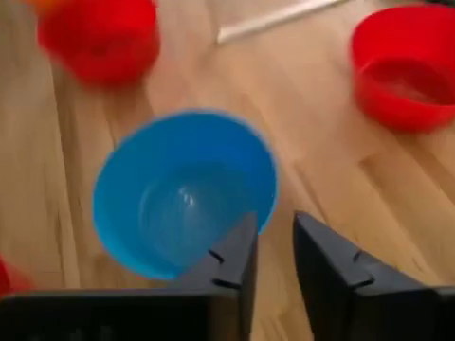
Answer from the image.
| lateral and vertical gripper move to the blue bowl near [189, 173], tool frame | 5.8 cm left, 3.2 cm down |
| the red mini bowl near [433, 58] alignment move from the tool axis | 15.9 cm right, 5.4 cm up |
